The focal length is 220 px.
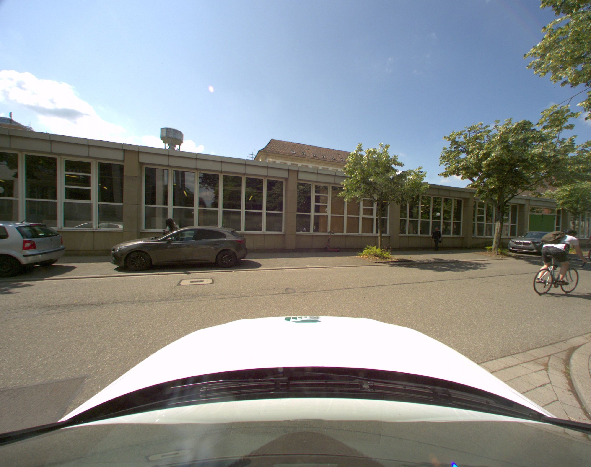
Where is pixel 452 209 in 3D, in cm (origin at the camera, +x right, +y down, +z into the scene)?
(1229, -178, 1780)

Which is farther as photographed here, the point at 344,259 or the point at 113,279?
the point at 344,259

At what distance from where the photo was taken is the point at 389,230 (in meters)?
15.6

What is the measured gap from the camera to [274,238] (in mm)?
12690

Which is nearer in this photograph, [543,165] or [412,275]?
[412,275]

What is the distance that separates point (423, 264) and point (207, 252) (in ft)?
31.6

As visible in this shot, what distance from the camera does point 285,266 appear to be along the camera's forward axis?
8.56m

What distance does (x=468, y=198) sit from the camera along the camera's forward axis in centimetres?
1788

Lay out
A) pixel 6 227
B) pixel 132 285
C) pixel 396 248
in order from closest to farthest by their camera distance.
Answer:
pixel 132 285, pixel 6 227, pixel 396 248

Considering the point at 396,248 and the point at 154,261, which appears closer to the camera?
the point at 154,261

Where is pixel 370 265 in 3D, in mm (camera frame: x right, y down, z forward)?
(3098, 1443, 9689)

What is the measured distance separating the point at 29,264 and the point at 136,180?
4.97 m

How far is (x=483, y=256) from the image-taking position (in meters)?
13.6

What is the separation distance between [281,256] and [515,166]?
44.3ft

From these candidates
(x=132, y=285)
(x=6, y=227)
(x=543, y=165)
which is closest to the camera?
(x=132, y=285)

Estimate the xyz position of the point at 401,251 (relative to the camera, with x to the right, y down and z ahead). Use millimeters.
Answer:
(7067, 1298, 15304)

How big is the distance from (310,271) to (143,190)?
8.88 m

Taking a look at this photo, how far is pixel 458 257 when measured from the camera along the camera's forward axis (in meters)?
13.1

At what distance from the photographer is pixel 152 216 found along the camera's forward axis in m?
10.8

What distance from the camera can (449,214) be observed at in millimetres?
19886

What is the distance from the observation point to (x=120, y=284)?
5.76m

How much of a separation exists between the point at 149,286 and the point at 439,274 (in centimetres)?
907

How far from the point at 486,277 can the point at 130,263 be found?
11804 mm
